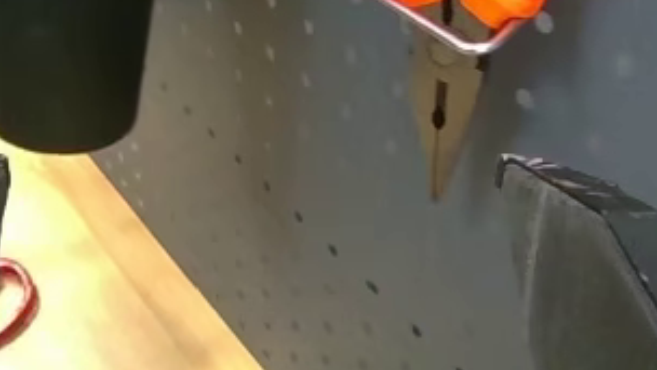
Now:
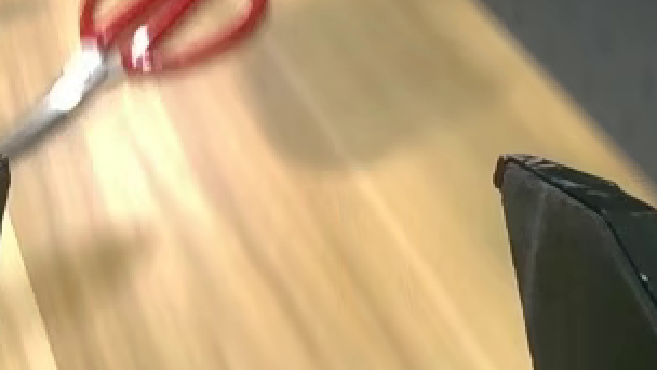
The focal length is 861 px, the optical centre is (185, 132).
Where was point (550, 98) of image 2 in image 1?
[245, 361]
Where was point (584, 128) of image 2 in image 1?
out of view
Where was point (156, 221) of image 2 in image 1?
out of view
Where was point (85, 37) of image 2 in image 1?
out of view
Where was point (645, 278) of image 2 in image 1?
on the gripper
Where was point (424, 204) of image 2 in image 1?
out of view
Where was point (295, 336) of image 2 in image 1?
out of view
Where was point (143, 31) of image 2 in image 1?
out of view
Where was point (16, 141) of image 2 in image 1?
out of view
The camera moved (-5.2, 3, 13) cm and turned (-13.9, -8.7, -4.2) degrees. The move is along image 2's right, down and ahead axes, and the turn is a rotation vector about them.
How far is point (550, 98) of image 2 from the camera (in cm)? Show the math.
In image 1: (245, 361)
Lens distortion: small
Without the rotation = (245, 361) rotated by (13.9, 8.7, 4.2) degrees = (366, 158)
Shift in x = 366 - 550 = -184 px
Pixels from centre = 366 - 185 = 181 px
Depth = (focal length × move right - pixels from centre × move ahead) / shift = (861 × (-5.2) - 181 × 13) / (-184) = (-4477.2 - 2353) / (-184) = -6830.2 / (-184) = 37.1 cm
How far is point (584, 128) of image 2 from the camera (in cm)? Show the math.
In image 1: out of view, so can't triangulate
Depth ≈ 35.6 cm
